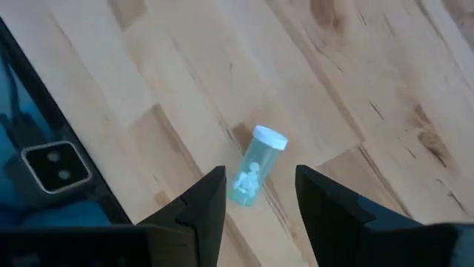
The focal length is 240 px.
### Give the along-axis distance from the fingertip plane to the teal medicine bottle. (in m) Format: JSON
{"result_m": 0.078}

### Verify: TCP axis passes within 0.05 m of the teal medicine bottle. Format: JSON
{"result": true}

